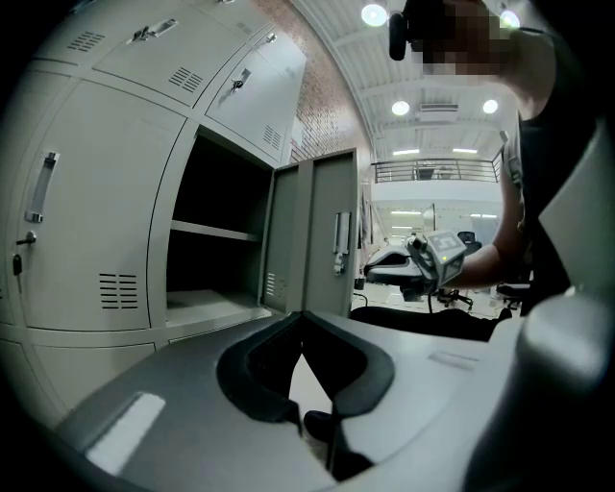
### distance from camera to the door at [322, 235]? A rough figure will do.
0.34 meters

### how far away is pixel [288, 264] from the camera in this shot
A rough figure will do.
0.37 meters

### Which one's nearer, pixel [331, 305] or pixel [298, 188]?
pixel [331, 305]

### Tell me how far it is between pixel [331, 305] and the door at [322, 235]. A rough figure will do.
0.16 meters

### What's the camera's distance to pixel [300, 279]? A rough figure will do.
0.35 meters

### What's the length of the vector from pixel [298, 188] to pixel [300, 279]? A rough figure will do.
0.24 meters

### Tell me the distance from the viewpoint to pixel [263, 249]. A rough figure will do.
0.42 meters

